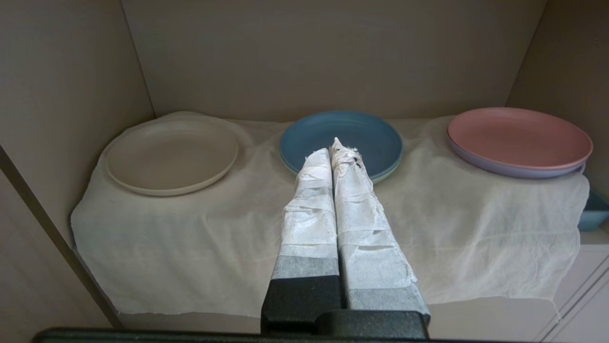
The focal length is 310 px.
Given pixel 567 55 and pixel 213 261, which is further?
pixel 567 55

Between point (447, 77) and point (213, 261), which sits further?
point (447, 77)

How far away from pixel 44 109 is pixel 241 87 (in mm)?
340

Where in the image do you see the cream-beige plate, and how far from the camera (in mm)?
[172,156], 517 mm

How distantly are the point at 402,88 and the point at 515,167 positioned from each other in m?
0.296

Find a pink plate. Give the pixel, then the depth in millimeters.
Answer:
(519,139), 520 millimeters

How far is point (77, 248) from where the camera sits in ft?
1.404

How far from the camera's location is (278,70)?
62.8 cm

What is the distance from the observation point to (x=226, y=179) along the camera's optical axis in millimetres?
470

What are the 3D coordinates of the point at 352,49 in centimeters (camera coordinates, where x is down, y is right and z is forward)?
(-24.4, 9.1, 60.5)

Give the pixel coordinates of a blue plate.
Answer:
(344, 138)

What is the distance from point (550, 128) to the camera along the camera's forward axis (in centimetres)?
51.6

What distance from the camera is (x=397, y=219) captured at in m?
0.423

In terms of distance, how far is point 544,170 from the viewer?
0.418 m

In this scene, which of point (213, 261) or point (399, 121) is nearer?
point (213, 261)

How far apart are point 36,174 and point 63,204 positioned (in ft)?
0.190

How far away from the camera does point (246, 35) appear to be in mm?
589

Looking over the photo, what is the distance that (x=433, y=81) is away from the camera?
641mm

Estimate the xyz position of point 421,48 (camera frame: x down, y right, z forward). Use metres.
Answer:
(-0.246, 0.227, 0.605)

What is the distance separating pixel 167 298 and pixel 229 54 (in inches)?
18.06
